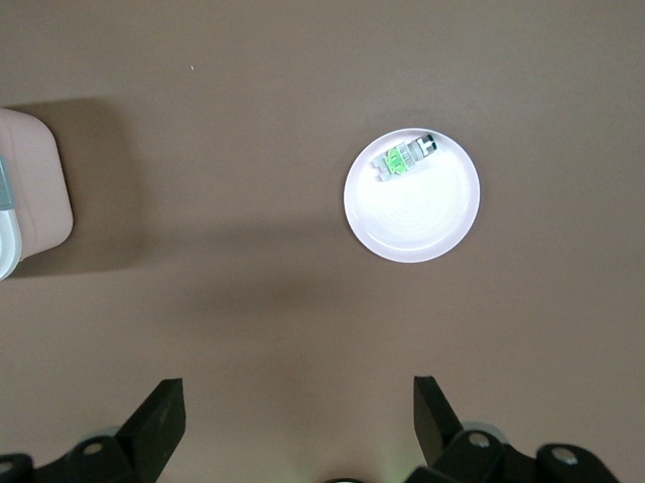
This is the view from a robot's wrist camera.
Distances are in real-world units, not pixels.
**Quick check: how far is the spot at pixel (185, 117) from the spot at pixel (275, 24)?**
approximately 18 centimetres

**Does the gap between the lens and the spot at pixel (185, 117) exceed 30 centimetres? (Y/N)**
Y

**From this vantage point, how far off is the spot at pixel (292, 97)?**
approximately 53 centimetres

